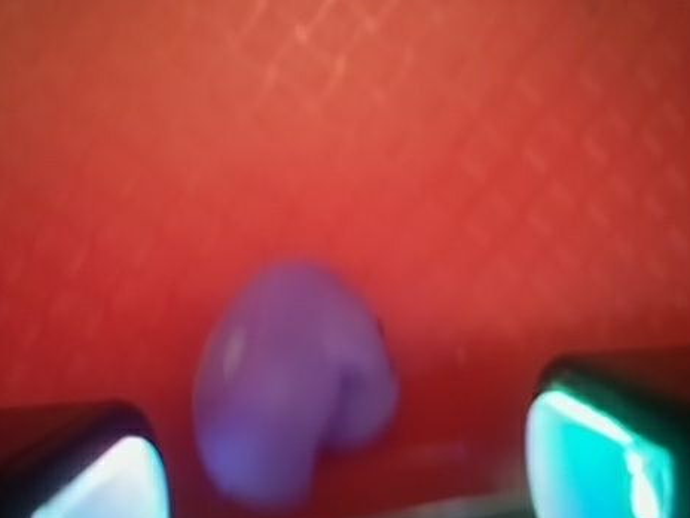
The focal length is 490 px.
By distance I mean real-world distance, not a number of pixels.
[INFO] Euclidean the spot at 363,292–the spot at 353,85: 0.036 m
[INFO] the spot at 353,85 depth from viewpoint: 0.083 m
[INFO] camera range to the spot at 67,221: 0.083 m
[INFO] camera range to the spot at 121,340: 0.086 m
